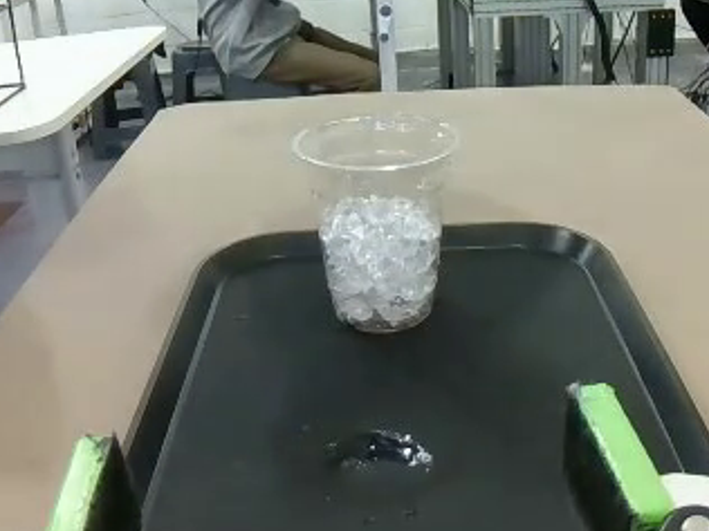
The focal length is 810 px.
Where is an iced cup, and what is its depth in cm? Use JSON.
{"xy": [371, 202], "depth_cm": 41.2}
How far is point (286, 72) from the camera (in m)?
2.461
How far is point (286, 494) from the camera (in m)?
0.340
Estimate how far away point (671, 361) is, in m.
0.381
